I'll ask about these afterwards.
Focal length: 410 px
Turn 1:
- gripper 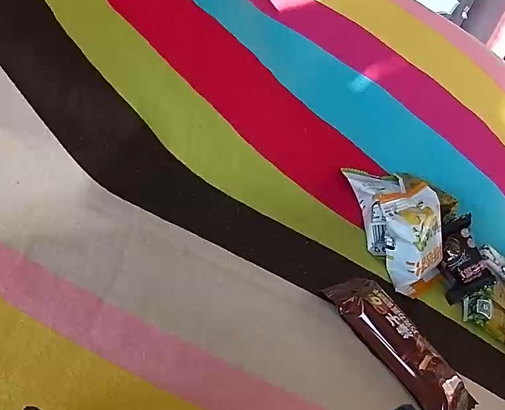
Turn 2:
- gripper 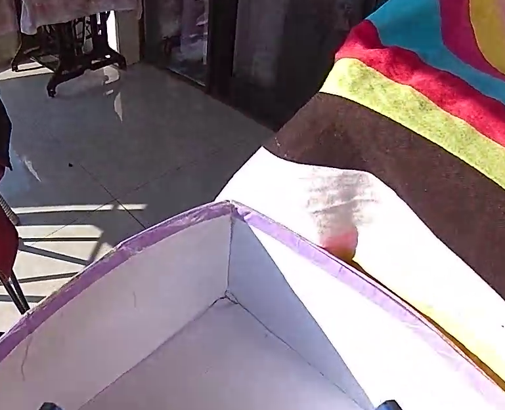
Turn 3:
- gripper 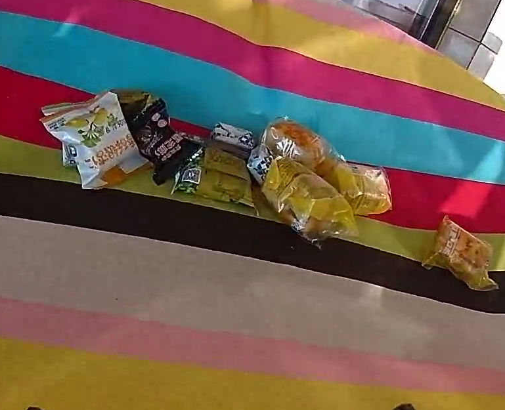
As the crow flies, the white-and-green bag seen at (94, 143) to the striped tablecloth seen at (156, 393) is 165 mm.
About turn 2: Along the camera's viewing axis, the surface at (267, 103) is 1561 mm out.
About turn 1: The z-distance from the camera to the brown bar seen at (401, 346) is 169 mm.
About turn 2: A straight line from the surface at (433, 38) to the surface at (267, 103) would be 1322 mm long.
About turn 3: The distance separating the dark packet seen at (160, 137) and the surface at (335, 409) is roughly 206 mm.
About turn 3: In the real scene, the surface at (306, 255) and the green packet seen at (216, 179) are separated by 80 mm, point to point.
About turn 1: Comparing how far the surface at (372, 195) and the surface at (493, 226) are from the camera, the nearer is the surface at (372, 195).
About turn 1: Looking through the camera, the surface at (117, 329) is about 136 mm away.
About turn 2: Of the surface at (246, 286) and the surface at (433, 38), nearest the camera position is the surface at (433, 38).
